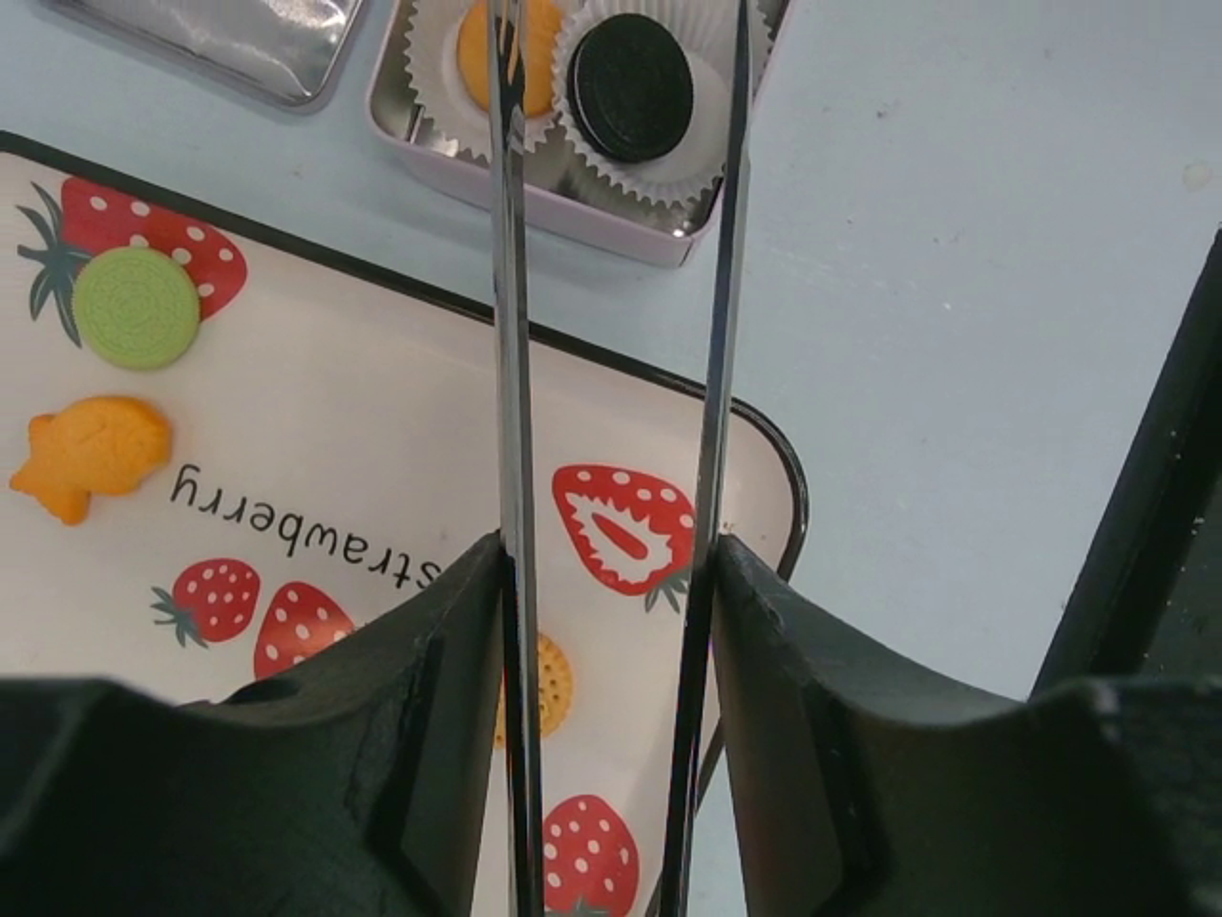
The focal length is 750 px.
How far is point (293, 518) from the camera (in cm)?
28.5
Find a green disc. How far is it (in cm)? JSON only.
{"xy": [134, 300], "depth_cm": 26.9}
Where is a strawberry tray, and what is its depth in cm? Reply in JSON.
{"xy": [329, 402], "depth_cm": 28.0}
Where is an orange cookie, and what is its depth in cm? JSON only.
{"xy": [100, 447], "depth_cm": 26.6}
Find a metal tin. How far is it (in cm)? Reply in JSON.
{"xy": [277, 48], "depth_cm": 27.1}
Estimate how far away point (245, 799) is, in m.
0.050
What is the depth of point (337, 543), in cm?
28.6
